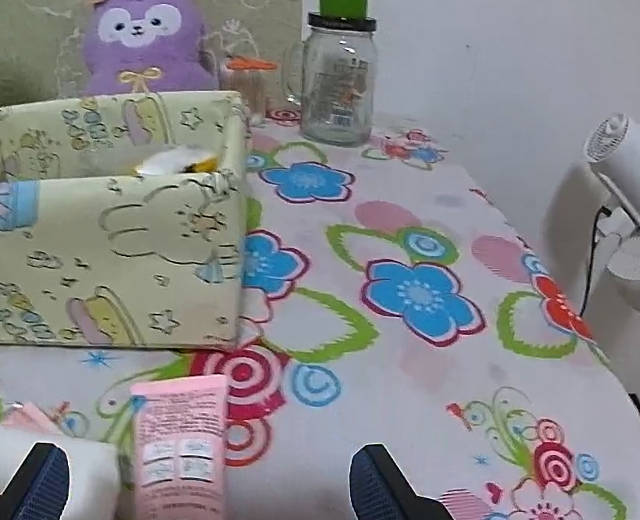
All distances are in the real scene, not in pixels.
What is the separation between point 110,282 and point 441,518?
17.6 centimetres

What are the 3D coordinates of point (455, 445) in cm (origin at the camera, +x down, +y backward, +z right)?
(8.4, -21.0, 6.8)

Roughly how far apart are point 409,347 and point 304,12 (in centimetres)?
47.7

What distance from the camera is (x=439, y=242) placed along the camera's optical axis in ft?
1.20

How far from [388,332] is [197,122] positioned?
7.36 inches

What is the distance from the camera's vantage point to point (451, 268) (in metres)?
0.34

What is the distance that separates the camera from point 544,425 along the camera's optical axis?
22.5cm

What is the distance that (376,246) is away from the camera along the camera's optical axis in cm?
34.8

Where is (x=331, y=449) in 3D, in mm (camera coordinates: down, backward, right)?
(82, -201, 7)

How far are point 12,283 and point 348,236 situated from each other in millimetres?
233

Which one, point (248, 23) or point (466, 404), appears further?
point (248, 23)

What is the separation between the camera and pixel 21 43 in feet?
1.67

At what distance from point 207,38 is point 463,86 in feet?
1.16

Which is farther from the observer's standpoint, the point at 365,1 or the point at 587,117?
the point at 587,117

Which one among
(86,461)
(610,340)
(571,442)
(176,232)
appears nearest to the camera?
(86,461)

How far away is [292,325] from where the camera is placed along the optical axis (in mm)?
266

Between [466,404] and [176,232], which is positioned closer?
[176,232]

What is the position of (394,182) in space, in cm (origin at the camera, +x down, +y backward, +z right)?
(-7.4, -45.3, 7.2)

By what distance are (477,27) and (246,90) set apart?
13.54 inches

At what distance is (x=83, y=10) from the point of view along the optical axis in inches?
20.01

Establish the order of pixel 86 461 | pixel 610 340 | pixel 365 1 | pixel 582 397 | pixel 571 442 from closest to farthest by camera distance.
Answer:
pixel 86 461, pixel 571 442, pixel 582 397, pixel 365 1, pixel 610 340

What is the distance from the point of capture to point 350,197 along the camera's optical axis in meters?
0.41

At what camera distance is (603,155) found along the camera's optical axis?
566 mm
